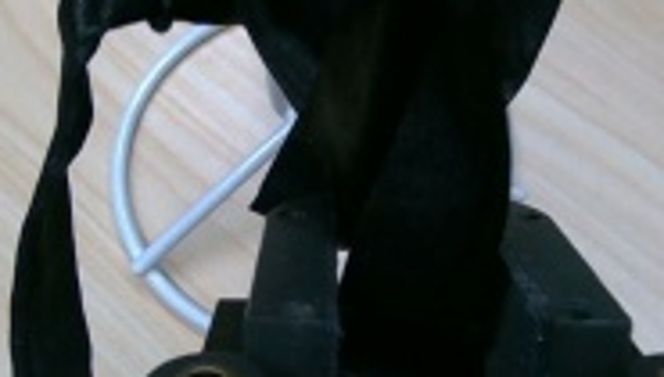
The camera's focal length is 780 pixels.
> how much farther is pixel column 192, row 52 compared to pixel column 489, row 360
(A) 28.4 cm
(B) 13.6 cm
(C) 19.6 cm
C
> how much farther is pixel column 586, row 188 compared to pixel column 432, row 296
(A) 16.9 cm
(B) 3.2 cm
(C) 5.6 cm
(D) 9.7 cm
A
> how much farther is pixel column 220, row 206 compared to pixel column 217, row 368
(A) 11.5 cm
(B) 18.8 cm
B
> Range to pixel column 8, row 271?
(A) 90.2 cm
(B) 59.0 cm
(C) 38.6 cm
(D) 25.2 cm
D
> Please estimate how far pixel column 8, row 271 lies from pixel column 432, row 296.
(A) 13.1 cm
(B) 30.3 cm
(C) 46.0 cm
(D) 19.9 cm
D
